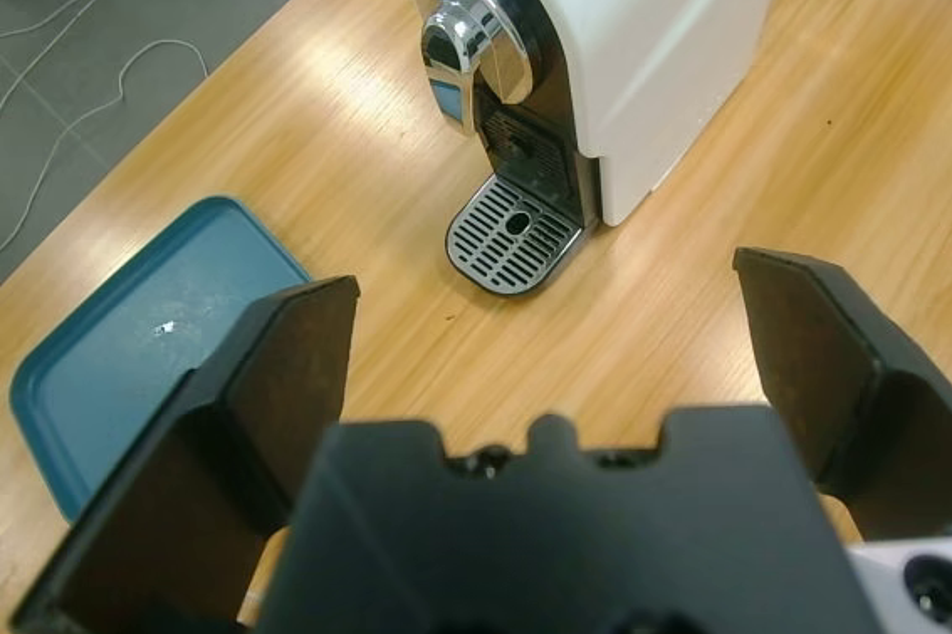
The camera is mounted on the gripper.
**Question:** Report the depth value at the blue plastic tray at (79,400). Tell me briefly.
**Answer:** Maybe 382 millimetres.

